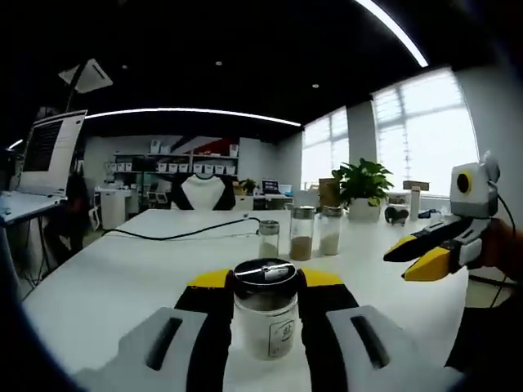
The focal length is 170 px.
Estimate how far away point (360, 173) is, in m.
0.894
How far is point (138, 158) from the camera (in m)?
2.865
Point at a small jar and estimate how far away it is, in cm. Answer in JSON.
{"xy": [331, 214], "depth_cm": 40.0}
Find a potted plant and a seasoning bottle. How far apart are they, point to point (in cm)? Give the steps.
Potted plant: pixel (362, 184), depth ~ 87.0 cm
Seasoning bottle: pixel (302, 224), depth ~ 37.4 cm
Gap in the image plane ~ 48.0 cm
Depth gap = 87.0 - 37.4 = 49.6 cm
Total distance = sqrt(gap in the image plane**2 + depth gap**2) = sqrt(48.0**2 + 49.6**2) = 69.0 cm
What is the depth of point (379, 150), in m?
2.306
